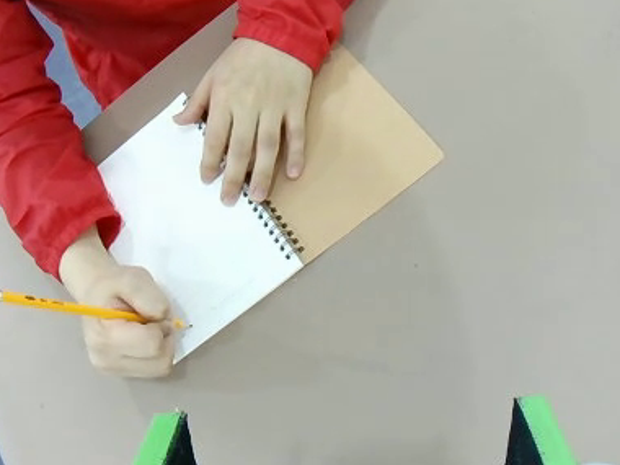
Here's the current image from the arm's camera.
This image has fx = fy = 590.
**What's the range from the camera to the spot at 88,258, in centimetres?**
45.5 centimetres or so.

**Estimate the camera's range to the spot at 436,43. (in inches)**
It's 18.9 inches away.

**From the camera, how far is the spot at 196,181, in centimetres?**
About 50.5 centimetres.

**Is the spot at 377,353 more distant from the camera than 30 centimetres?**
yep

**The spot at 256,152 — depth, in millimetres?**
Approximately 459 millimetres.

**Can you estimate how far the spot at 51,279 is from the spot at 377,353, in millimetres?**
Looks like 319 millimetres.

